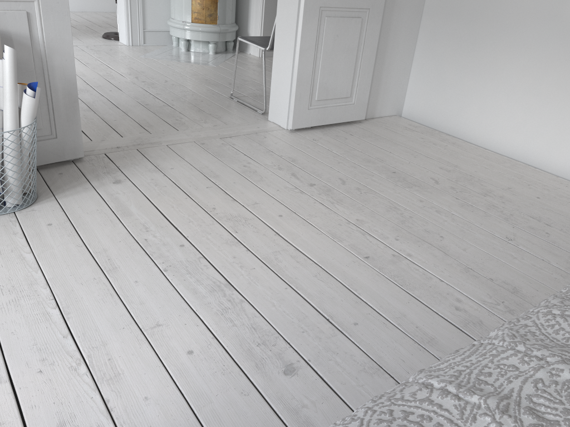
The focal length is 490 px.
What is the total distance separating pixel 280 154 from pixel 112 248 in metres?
1.29

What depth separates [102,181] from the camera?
7.63 ft

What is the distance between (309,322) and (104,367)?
61 cm

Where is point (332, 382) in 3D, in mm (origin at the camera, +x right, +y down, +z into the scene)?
(128, 466, 1345)

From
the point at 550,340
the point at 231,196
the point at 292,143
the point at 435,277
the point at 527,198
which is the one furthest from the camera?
the point at 292,143

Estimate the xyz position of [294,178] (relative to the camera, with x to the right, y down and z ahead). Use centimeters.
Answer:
(5, -17, 257)

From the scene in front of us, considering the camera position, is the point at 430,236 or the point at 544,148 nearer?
the point at 430,236

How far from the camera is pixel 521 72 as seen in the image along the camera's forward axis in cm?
307

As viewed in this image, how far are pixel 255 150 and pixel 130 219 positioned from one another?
105 cm

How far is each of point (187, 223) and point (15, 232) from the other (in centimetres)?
64

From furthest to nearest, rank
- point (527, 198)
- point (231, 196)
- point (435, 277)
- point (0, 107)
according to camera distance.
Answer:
point (527, 198), point (231, 196), point (0, 107), point (435, 277)

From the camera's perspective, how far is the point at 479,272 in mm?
1913

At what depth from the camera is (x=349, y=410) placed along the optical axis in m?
1.27

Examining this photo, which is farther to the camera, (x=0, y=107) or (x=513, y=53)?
(x=513, y=53)

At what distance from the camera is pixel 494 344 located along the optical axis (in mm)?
670

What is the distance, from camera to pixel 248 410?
1.24 m

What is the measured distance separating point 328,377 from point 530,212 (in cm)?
162

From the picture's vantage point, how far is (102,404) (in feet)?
3.97

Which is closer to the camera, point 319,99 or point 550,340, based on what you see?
point 550,340

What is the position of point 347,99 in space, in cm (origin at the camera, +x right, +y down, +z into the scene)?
(43, -78, 341)

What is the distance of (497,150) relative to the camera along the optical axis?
3310 millimetres

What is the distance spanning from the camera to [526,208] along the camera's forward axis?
2.49 metres

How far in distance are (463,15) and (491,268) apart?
82.5 inches
